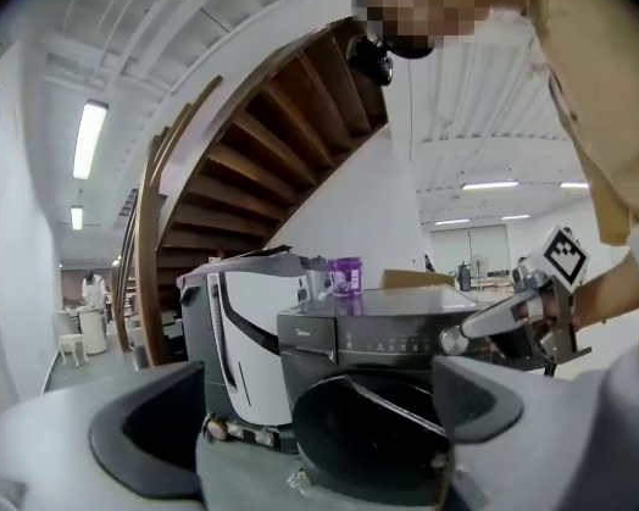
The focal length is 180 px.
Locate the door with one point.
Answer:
(368, 439)

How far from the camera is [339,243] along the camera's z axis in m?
1.951

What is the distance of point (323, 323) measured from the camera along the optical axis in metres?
0.464

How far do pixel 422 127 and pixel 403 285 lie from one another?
2.054 meters

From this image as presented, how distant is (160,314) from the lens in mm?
1187

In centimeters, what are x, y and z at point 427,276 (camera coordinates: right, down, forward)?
(78.3, 14.0, 121.0)

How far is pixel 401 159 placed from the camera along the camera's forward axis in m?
1.944

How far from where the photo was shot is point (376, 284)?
1825 millimetres

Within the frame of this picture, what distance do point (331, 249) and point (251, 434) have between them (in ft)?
5.655

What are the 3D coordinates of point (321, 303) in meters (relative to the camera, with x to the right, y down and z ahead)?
(0.007, 0.180, 0.677)

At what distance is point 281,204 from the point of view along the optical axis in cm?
208.2

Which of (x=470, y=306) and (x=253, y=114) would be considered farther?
(x=253, y=114)

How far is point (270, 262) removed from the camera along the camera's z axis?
2.814ft

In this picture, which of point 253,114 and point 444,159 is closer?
point 253,114

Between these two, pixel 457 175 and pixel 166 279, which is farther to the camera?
pixel 457 175

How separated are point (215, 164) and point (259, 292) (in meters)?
1.002

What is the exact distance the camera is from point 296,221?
6.976 ft

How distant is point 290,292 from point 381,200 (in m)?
1.431
